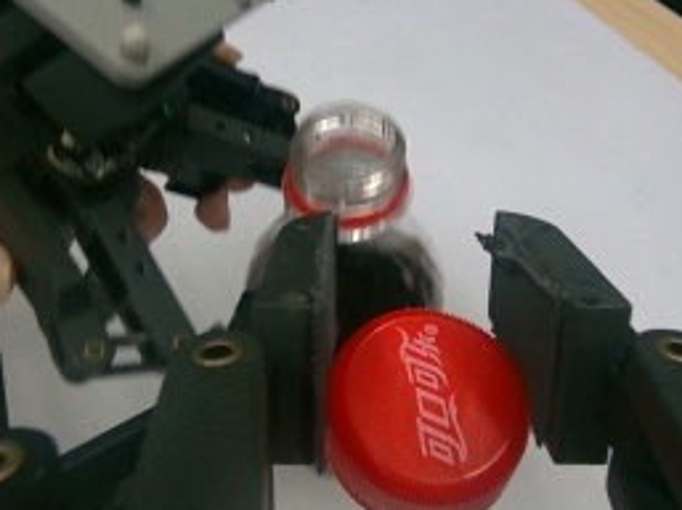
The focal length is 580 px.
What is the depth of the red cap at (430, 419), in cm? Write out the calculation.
Real span ≈ 2.8 cm
Edges: (327, 419), (529, 419)
Span in the image = 529 − 327 = 202 px
Depth = focal length × real span / span in the image = 580 × 2.8 / 202 = 8.0 cm
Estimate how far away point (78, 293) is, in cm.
14.2
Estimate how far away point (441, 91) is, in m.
0.436
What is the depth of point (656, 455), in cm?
6.1
